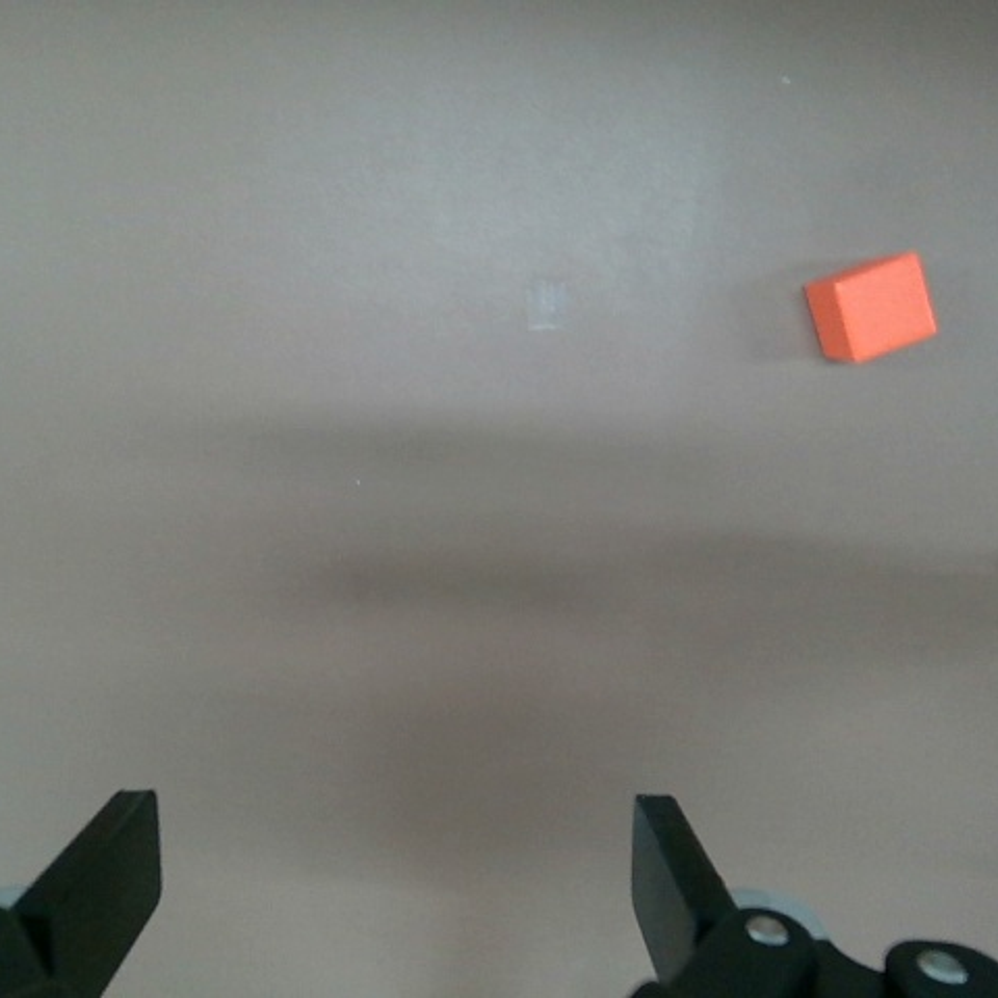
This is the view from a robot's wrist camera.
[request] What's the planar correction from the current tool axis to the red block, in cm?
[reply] 25.3 cm right and 14.9 cm up
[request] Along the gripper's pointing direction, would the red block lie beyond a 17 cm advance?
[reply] yes
